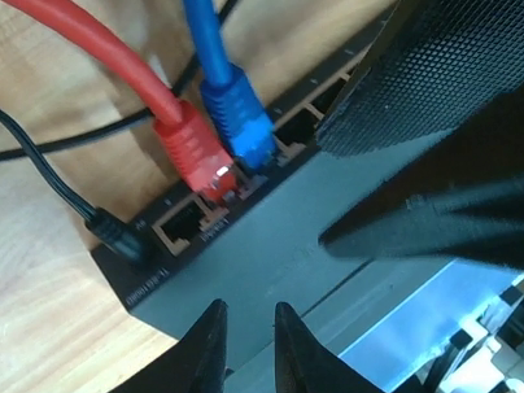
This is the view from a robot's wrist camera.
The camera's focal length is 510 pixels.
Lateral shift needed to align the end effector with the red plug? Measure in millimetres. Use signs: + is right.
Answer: -12
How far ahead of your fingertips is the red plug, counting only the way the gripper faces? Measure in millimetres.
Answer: 18
